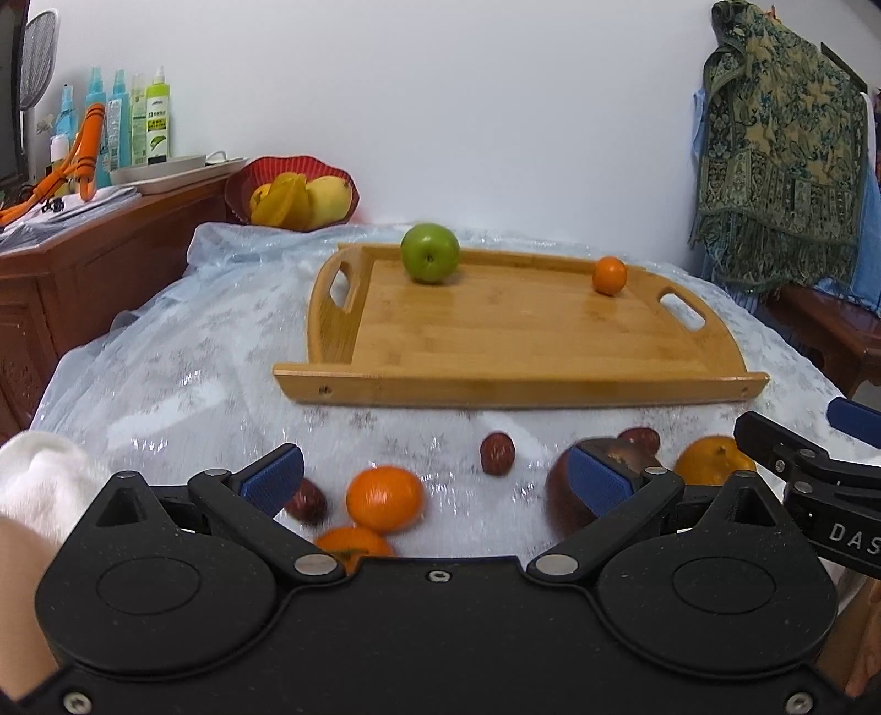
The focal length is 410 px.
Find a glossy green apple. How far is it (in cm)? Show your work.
Position in the image: (429, 247)
Opposite edges: (430, 223), (430, 283)
Size in pixels = 283 - 223 = 60 px
True size ≈ 5.8 cm
Depth = focal length × true size / size in pixels = 410 × 5.8 / 60 = 39.6 cm
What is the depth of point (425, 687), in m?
0.037
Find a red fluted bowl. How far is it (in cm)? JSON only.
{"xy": [261, 172], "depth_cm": 62.2}
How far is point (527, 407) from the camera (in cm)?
25.9
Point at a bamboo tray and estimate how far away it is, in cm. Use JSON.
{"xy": [518, 329], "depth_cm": 33.8}
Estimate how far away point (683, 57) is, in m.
0.579
